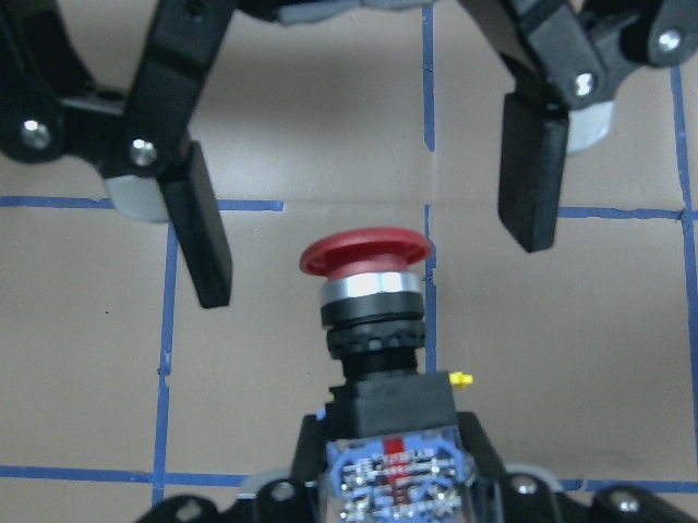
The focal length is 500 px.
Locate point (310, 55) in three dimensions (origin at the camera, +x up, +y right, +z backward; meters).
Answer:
(0.198, -0.044, -0.490)

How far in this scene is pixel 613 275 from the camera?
1.507ft

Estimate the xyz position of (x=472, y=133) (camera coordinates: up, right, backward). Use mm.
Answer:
(118, 111, -478)

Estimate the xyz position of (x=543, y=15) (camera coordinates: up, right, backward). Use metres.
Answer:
(0.045, 0.035, -0.093)

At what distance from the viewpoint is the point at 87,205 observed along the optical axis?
1.558 ft

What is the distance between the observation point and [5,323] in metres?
0.462

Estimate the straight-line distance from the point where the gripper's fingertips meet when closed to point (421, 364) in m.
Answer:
0.299

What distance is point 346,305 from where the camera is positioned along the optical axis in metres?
0.148

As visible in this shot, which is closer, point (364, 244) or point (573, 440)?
point (364, 244)

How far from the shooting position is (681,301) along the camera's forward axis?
45.5 centimetres

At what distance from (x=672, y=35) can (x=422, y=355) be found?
0.370m

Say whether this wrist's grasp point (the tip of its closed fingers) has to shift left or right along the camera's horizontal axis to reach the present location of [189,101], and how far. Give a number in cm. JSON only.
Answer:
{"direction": "left", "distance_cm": 4.6}

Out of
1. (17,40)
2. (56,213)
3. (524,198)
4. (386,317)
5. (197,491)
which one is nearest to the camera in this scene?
(17,40)

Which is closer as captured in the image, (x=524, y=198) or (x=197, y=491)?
(x=524, y=198)

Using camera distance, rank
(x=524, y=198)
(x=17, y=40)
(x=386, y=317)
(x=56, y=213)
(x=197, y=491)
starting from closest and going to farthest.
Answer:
(x=17, y=40)
(x=524, y=198)
(x=386, y=317)
(x=197, y=491)
(x=56, y=213)

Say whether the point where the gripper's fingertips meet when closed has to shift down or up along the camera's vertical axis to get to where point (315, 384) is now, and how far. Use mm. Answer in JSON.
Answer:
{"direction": "down", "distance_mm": 53}

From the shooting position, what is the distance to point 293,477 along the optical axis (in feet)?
0.389

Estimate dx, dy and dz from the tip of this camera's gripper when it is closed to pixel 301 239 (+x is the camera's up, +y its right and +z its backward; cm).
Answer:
(7.8, -6.1, -30.8)

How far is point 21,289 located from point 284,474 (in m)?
0.452

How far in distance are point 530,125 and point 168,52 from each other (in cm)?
7.8

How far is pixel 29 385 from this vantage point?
0.455 metres

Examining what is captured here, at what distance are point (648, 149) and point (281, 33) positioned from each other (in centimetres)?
36.8

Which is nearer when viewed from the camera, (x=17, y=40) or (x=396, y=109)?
(x=17, y=40)

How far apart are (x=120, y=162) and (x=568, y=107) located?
9.8cm

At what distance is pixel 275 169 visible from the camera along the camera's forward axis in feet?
1.563

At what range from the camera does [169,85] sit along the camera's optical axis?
0.103m
